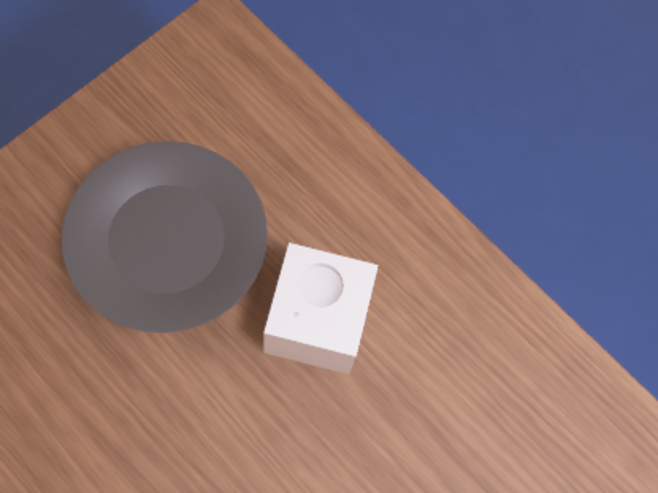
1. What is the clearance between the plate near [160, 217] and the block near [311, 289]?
approx. 1.0 inches
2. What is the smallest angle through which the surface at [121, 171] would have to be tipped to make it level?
approx. 16 degrees
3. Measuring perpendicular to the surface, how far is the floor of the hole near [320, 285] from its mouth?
approx. 0.5 inches
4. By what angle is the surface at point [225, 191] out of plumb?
approx. 73 degrees
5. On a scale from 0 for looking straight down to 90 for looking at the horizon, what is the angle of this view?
approx. 20 degrees
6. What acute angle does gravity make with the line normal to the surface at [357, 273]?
approx. 0 degrees
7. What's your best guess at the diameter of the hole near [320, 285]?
approx. 1.8 inches
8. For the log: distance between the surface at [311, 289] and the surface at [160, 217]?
approx. 7.7 inches
